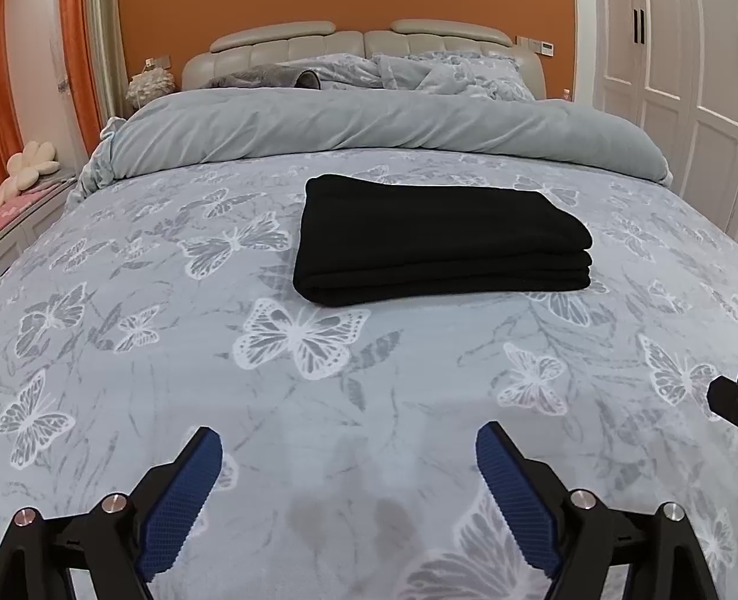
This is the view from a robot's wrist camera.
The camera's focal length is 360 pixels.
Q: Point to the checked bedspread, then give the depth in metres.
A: checked bedspread not found
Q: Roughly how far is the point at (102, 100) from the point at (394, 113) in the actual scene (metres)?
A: 1.663
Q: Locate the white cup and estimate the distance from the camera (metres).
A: not in view
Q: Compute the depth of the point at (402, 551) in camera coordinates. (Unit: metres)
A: 0.159
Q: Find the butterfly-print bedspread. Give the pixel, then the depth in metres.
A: (291, 404), 0.241 m
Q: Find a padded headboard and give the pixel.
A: (361, 36)
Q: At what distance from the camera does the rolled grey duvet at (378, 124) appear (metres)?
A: 0.803
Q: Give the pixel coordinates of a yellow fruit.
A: not in this picture
